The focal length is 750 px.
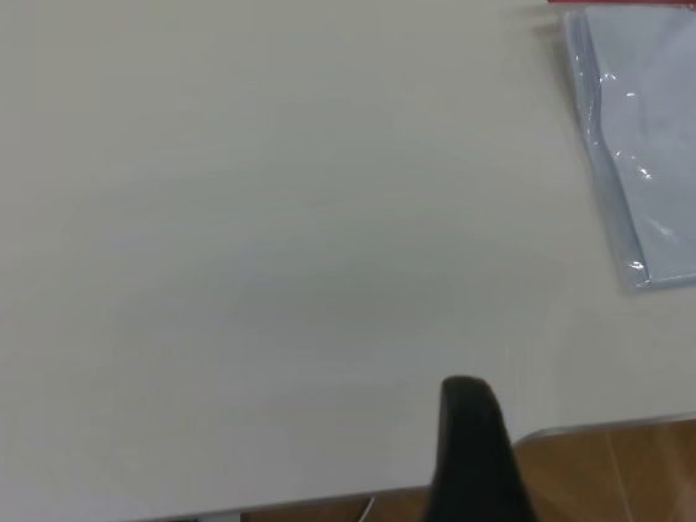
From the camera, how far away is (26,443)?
465 mm

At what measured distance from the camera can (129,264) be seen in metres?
0.513

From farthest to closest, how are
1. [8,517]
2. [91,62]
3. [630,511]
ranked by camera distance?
[630,511] → [91,62] → [8,517]

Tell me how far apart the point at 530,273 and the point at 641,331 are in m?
0.078

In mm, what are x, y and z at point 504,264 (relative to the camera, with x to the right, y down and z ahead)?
(105, 2, 509)

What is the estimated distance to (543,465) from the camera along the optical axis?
122.4 centimetres

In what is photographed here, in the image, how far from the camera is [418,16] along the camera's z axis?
595 mm

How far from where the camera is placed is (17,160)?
54.8 cm

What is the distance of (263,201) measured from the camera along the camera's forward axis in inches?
20.91

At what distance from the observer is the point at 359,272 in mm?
508

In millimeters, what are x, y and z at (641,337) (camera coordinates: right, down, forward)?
(187, 49, 486)

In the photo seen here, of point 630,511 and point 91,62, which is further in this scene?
point 630,511

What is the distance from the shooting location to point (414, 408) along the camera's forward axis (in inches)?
4.41

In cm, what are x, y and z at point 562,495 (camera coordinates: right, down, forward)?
(33.9, 37.2, 120.7)

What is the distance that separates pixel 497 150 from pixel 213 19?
247mm

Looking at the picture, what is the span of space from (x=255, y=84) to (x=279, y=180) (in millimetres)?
86

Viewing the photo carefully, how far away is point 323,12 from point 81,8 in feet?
0.632

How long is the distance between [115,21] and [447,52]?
26.2 centimetres

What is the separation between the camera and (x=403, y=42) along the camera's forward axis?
585mm

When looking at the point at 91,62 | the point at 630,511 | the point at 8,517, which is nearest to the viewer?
the point at 8,517

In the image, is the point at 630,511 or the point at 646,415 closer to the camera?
the point at 646,415

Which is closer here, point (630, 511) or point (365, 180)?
point (365, 180)

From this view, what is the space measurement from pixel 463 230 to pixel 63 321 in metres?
0.274
